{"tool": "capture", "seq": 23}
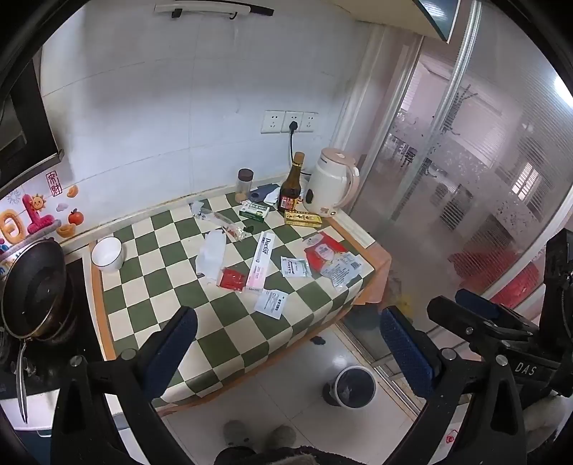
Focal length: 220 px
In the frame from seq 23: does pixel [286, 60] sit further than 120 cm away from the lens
no
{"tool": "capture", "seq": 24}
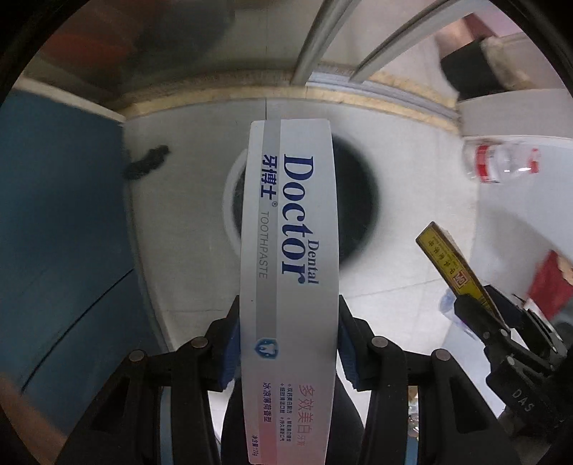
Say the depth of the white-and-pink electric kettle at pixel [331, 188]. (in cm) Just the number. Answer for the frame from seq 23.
75.9
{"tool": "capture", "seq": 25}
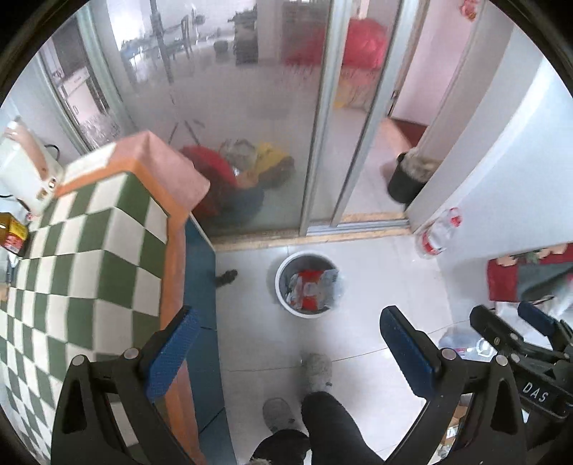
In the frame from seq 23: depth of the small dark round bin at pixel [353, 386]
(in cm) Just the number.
101.0
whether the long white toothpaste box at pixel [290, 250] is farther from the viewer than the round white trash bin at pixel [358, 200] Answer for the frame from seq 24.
no
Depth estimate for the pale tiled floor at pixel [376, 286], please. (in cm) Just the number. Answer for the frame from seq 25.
103.9
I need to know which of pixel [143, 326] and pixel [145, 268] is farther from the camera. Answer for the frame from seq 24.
pixel [145, 268]
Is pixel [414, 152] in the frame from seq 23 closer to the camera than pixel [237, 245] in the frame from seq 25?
yes
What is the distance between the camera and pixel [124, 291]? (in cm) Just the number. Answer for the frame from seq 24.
34.9
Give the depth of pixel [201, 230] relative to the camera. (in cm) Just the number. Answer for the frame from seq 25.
78.7
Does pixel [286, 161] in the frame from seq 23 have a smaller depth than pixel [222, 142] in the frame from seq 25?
no
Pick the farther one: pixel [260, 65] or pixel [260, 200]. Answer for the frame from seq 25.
pixel [260, 200]
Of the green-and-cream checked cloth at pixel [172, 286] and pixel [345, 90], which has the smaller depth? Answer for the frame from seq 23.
green-and-cream checked cloth at pixel [172, 286]
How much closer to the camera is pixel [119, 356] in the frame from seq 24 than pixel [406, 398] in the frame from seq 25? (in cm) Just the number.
52.1
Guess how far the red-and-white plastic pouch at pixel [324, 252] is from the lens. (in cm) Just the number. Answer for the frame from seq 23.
72.7
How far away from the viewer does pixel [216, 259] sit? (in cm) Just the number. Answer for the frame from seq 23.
61.5
